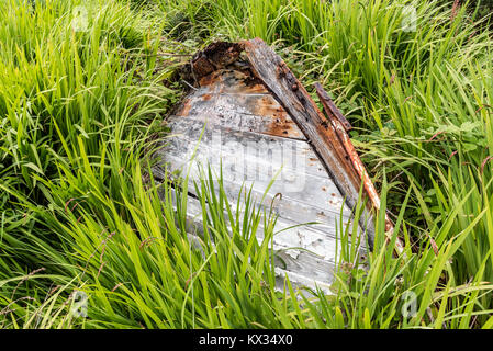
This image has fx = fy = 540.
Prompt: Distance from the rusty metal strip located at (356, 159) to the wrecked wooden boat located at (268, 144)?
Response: About 0.47 m

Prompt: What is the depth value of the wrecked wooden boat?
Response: About 2.73 m

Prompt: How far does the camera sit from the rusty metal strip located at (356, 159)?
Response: About 2.48 m

